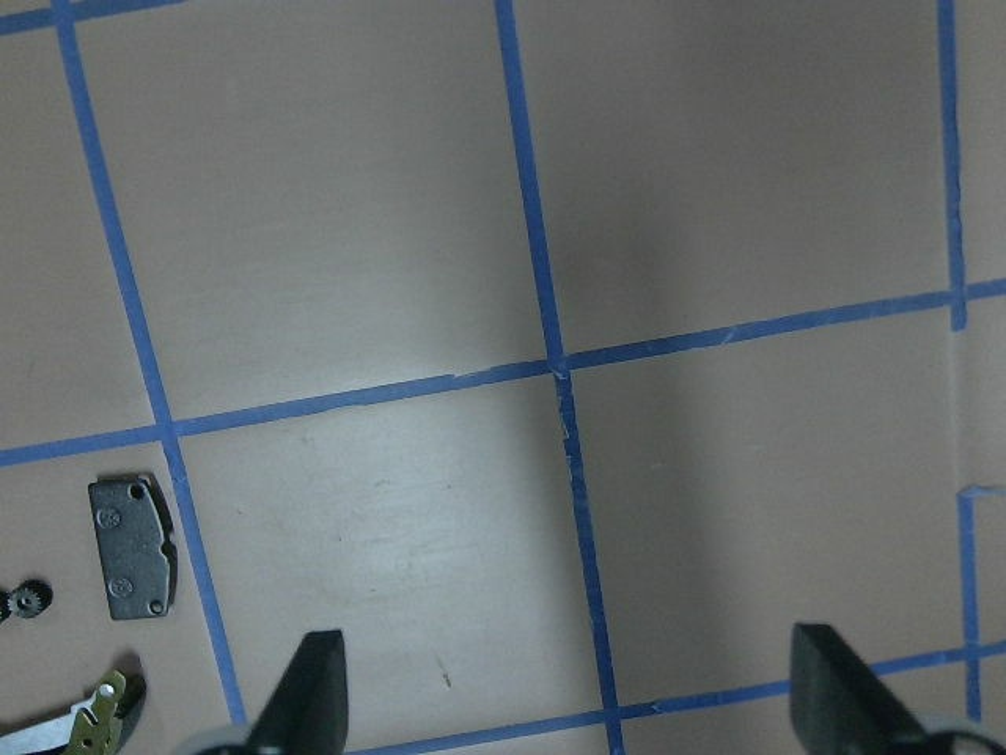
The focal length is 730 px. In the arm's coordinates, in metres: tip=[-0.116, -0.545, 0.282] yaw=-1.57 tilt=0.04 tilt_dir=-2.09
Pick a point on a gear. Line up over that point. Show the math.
Gear: at (33, 596)
Going straight down, the gripper lands at: (516, 413)
Gap right in the picture ≈ -0.300 m
Gap up in the picture ≈ -0.107 m
Picture right, in the arm's axes = (cos(yaw), sin(yaw)) = (cos(-1.57), sin(-1.57)) = (0.001, -1.000)
Picture up, in the arm's axes = (-sin(yaw), cos(yaw)) = (1.000, 0.001)
Move = gap right × picture right + gap up × picture up = -0.300 × (0.001, -1.000) + (-0.107) × (1.000, 0.001) = (-0.107, 0.300) m
Goal = tip + move = (-0.116, -0.545) + (-0.107, 0.300) = (-0.223, -0.245) m
Length of the move = √((-0.107)² + 0.300²) = 0.319 m
Already lined up (within 0.02 m)? 0.319 ≥ 0.02, so no
